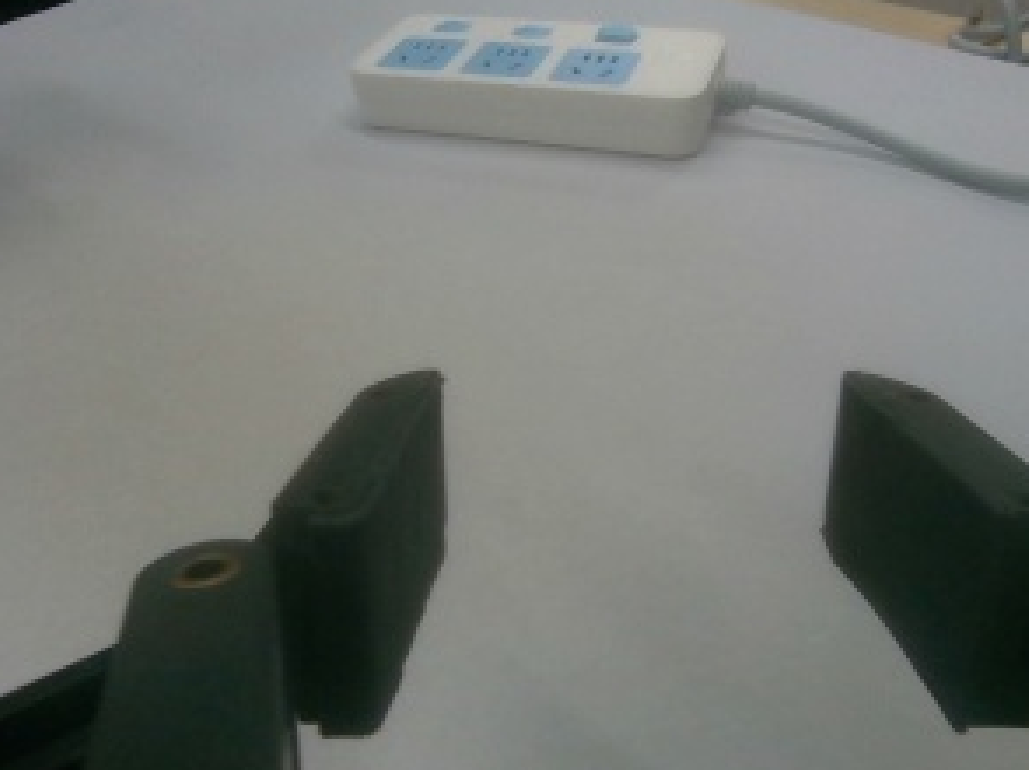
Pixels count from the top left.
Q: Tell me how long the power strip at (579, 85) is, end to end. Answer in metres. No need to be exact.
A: 0.16 metres
